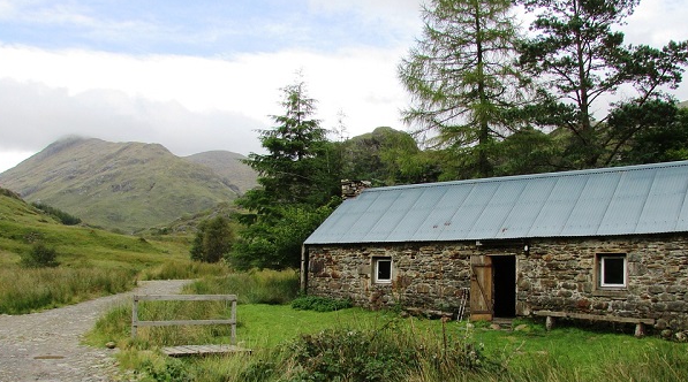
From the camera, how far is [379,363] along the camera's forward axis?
824cm

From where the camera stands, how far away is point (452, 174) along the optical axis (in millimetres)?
26486

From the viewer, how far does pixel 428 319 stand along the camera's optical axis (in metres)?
17.6

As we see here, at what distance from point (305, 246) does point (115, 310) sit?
818 centimetres

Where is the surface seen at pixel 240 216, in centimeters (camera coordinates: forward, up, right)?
(2971, -126, -499)

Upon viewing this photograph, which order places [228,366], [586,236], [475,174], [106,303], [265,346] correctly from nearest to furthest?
1. [228,366]
2. [265,346]
3. [586,236]
4. [106,303]
5. [475,174]

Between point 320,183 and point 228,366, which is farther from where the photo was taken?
point 320,183

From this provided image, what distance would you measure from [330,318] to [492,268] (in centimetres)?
498

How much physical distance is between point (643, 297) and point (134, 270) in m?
28.9

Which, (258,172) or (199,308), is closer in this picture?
(199,308)

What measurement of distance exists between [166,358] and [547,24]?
21695 millimetres

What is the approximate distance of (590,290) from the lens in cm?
1495

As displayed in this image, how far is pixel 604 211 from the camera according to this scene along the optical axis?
619 inches

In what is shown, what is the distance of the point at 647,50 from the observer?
75.9ft

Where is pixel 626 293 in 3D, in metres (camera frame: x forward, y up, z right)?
(14.39, -2.55, 6.96)

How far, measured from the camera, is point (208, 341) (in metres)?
12.6

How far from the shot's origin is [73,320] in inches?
683

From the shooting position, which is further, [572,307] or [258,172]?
[258,172]

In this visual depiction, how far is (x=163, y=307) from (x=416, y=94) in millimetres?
15131

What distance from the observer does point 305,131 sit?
1175 inches

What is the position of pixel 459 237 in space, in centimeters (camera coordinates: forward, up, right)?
(1778, -139, 345)

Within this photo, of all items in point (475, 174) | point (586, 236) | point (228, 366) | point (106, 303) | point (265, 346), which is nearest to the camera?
point (228, 366)

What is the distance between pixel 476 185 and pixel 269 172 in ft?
39.8
